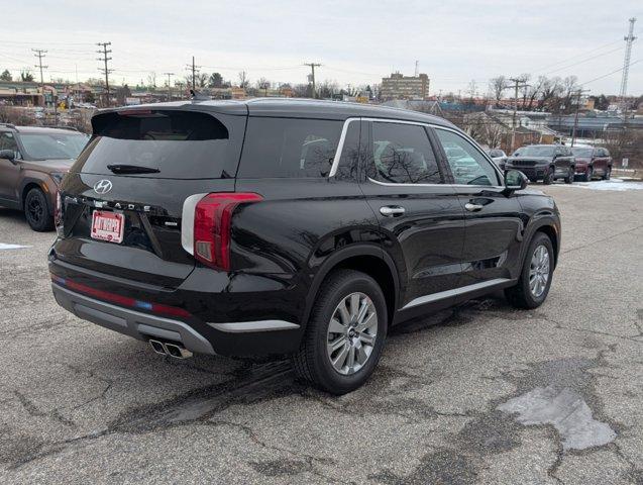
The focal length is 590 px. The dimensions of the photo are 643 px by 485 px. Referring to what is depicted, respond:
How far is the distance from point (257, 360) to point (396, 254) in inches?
50.3

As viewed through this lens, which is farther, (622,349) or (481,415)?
(622,349)

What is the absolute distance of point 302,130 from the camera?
359 centimetres

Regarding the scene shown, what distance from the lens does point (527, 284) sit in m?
5.62

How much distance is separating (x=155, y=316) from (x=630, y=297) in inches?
214

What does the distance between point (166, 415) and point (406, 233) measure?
1.92 meters

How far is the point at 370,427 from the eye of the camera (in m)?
3.34

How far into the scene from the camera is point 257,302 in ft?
10.4

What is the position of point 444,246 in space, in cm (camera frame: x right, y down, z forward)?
(93, 3, 445)

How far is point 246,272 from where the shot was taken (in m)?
3.12

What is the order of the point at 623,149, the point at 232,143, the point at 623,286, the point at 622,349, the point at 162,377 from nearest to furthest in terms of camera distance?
the point at 232,143 < the point at 162,377 < the point at 622,349 < the point at 623,286 < the point at 623,149

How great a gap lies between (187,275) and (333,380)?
1.15m

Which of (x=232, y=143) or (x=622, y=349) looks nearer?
(x=232, y=143)

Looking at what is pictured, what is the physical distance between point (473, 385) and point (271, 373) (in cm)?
138

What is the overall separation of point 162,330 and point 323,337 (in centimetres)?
93

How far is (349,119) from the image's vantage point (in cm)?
390

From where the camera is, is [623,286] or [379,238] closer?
[379,238]

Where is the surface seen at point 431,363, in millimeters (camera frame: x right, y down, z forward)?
(815, 893, 4359)

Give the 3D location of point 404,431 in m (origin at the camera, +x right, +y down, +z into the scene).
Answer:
(0.46, 1.06, 3.31)

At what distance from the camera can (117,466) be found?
2.88m

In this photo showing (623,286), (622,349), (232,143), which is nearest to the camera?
(232,143)

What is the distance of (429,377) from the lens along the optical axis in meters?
4.09

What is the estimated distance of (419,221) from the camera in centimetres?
416
